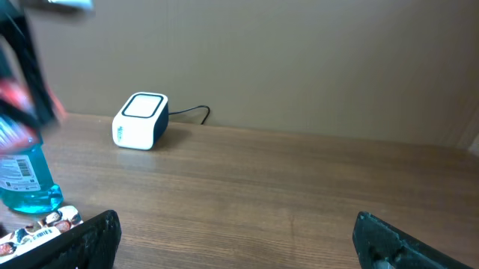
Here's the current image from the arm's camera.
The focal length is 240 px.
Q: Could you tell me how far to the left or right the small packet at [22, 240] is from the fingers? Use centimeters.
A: Left 24.0 cm
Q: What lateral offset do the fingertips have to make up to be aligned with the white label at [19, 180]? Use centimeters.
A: Left 28.0 cm
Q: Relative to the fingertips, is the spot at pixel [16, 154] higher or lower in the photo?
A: Higher
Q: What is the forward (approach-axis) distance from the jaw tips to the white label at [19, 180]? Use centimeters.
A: Approximately 18.1 cm
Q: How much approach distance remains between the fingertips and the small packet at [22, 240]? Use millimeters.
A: Approximately 122 mm
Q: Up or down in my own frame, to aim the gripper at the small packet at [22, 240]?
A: Down
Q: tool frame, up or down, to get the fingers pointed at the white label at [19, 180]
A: Down
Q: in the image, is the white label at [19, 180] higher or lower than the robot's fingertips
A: Higher
